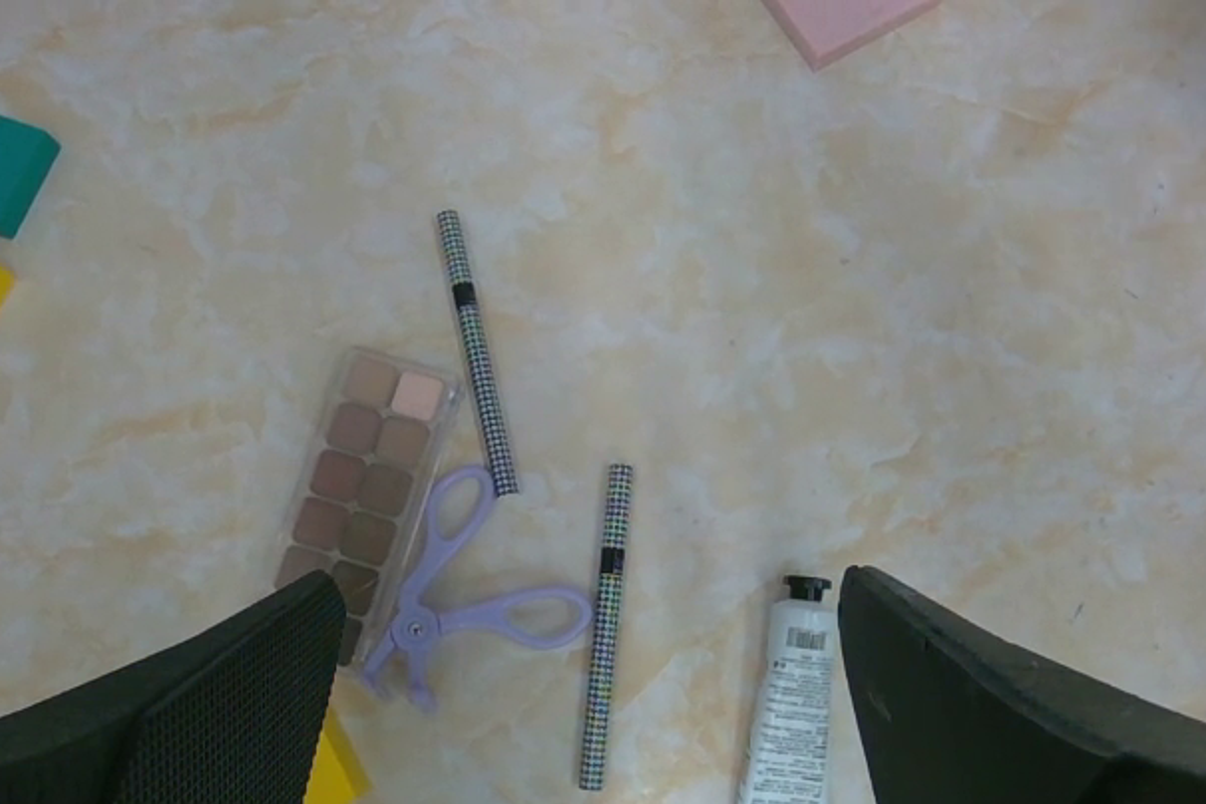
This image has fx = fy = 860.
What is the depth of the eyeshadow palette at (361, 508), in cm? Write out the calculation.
True size ≈ 5.3 cm
Endpoints: (299, 489), (417, 525)
Size in the image = √((417 - 299)² + (525 - 489)²) = 123 px
Distance = focal length · true size / size in the image = 860 · 5.3 / 123 = 37.1 cm
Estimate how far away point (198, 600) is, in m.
0.350
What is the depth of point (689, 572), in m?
0.354
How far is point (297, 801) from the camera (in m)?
0.126
